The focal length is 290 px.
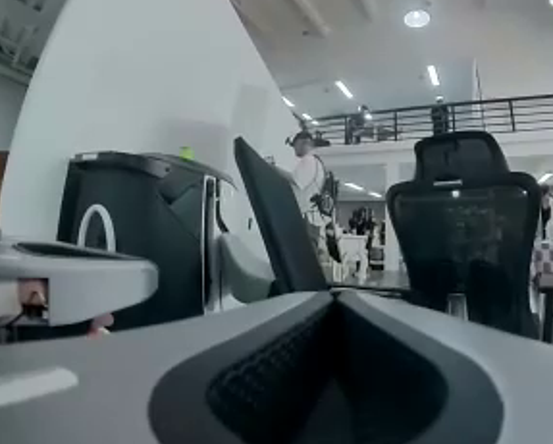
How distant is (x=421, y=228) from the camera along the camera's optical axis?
0.89 m

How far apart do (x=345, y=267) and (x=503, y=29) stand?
5770mm

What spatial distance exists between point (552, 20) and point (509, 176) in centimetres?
661.3

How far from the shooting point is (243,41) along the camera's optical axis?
3.11 m

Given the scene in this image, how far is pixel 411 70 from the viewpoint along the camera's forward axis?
535.7 cm

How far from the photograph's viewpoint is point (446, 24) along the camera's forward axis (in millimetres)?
4554

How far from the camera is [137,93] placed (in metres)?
1.66

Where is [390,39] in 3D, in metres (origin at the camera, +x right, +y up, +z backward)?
(2.488, 4.070, -5.326)

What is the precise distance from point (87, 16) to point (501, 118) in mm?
6220

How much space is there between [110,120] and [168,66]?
807 millimetres

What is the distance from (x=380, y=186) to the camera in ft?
19.55

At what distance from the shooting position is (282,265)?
0.46 meters

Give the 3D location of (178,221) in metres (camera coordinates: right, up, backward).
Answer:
(-0.373, -0.004, -1.127)

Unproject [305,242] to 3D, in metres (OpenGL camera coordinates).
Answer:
(0.056, -0.041, -0.585)

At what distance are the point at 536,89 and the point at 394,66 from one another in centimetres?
317.3

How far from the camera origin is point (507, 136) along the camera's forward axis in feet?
13.57

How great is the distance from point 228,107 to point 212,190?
1.96m

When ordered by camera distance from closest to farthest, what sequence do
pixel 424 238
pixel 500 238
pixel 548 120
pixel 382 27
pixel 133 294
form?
pixel 133 294, pixel 500 238, pixel 424 238, pixel 548 120, pixel 382 27

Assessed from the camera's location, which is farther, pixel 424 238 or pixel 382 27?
pixel 382 27

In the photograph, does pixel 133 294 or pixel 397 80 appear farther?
pixel 397 80

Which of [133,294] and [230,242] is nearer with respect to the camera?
[133,294]

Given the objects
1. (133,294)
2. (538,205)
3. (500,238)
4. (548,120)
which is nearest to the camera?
(133,294)

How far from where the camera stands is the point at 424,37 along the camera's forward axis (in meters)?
4.90
